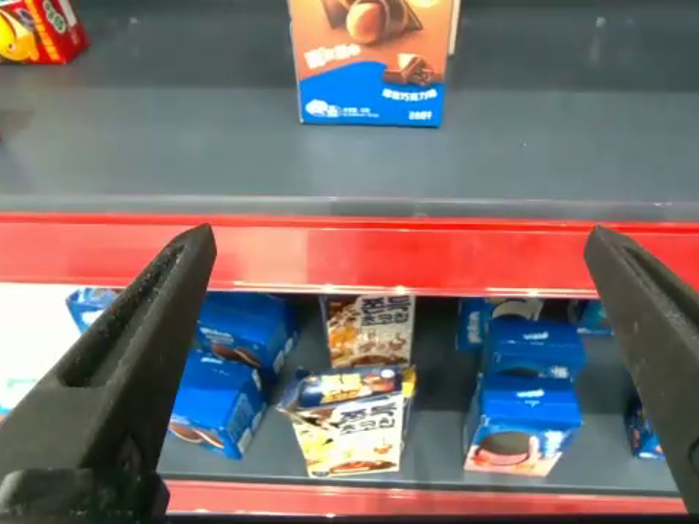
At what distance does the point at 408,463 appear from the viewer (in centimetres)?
52.6

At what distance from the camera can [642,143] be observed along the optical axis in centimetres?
26.3

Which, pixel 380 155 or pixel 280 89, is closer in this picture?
pixel 380 155

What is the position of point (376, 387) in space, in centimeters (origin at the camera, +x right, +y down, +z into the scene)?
(2.4, 11.3, 42.6)

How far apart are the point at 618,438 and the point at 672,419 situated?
0.555 meters

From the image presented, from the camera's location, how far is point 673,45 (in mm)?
353

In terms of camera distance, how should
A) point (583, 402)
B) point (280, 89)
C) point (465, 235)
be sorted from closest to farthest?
point (465, 235) → point (280, 89) → point (583, 402)

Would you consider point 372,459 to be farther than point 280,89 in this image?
Yes

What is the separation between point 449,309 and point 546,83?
39.7cm

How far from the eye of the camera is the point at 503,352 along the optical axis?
0.495 meters

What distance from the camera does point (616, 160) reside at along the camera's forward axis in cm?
25.3

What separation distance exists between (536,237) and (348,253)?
0.093 meters

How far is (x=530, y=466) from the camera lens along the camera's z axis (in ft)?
1.611

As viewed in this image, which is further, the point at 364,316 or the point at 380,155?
the point at 364,316

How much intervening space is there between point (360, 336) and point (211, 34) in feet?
1.164

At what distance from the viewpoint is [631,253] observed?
0.108 meters

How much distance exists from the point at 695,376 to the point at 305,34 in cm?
23.2

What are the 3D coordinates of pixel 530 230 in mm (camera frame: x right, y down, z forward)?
(88, -15, 230)

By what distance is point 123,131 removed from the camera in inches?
11.21

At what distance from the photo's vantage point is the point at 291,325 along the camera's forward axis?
63.3cm

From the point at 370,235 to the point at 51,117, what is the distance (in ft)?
0.718

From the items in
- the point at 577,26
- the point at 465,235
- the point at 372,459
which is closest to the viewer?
the point at 465,235

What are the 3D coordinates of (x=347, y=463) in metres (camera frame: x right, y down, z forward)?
(-0.002, 0.208, 0.486)
